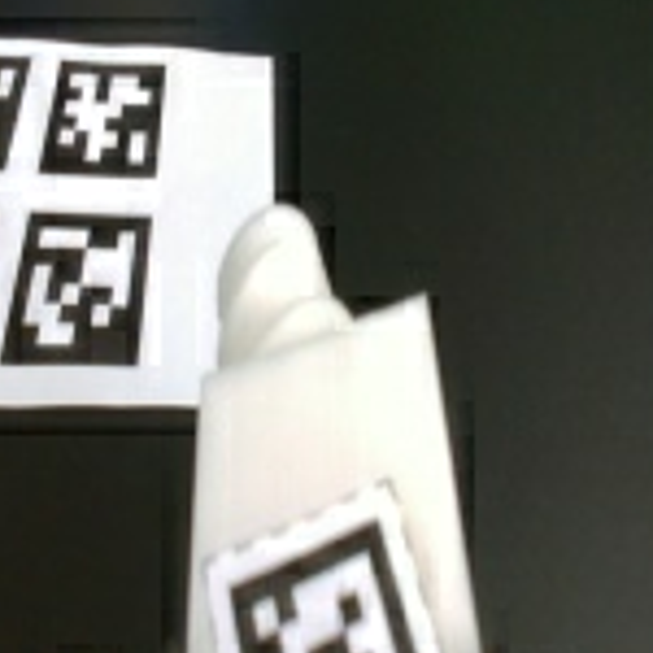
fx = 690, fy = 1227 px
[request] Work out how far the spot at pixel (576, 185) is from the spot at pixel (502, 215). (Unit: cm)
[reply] Straight-line distance, the spot at pixel (576, 185) to the spot at pixel (502, 215): 4.0 centimeters.
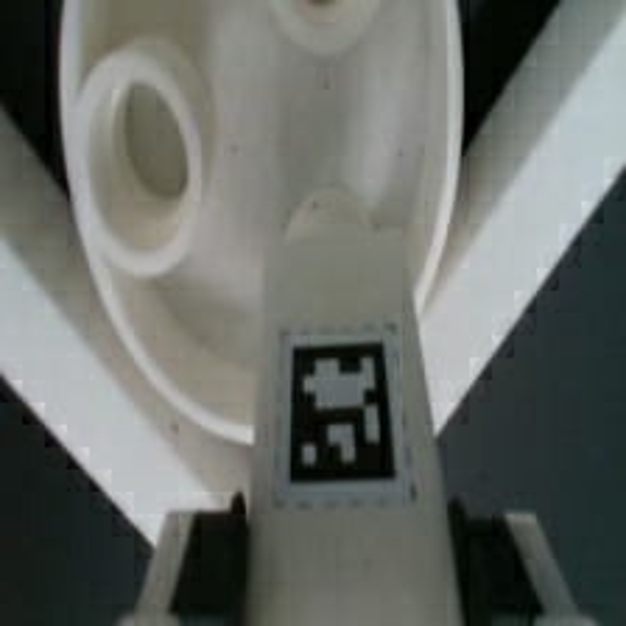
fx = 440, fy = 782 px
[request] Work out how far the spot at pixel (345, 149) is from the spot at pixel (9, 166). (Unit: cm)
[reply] Straight-line distance, the spot at pixel (345, 149) to the spot at pixel (9, 166): 9.7 centimeters.
